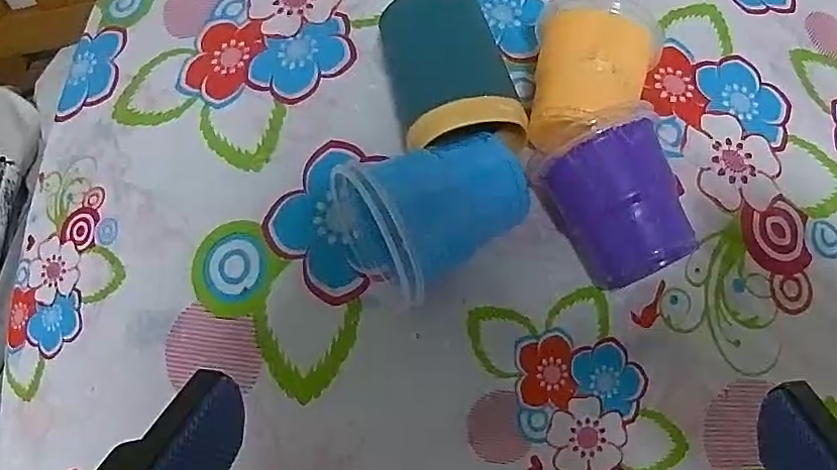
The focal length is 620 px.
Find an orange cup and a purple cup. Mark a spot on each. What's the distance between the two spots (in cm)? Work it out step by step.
Orange cup: at (593, 71), depth ≈ 32.7 cm
Purple cup: at (623, 207), depth ≈ 29.4 cm
Gap in the image plane ≈ 7.3 cm
Depth gap = 32.7 - 29.4 = 3.3 cm
Distance = √(gap in the image plane² + depth gap²) = √(7.3² + 3.3²) = 8.0 cm
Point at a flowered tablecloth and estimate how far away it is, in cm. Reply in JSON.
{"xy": [391, 464], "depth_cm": 28.5}
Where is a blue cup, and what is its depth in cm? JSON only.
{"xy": [431, 217], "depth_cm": 27.9}
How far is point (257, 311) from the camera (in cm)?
31.4
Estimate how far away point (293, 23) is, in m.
0.406
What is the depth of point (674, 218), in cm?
29.9
